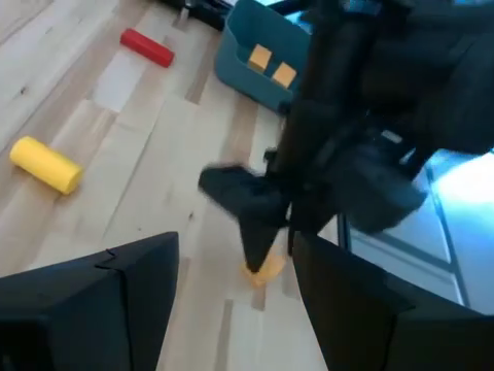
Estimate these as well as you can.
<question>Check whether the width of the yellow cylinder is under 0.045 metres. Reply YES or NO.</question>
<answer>YES</answer>
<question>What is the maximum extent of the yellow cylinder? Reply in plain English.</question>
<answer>Tip to tip, the yellow cylinder measures about 0.065 metres.</answer>
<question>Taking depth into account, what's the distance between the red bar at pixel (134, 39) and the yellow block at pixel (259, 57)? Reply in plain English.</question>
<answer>From the red bar at pixel (134, 39) to the yellow block at pixel (259, 57) it is 0.207 metres.</answer>
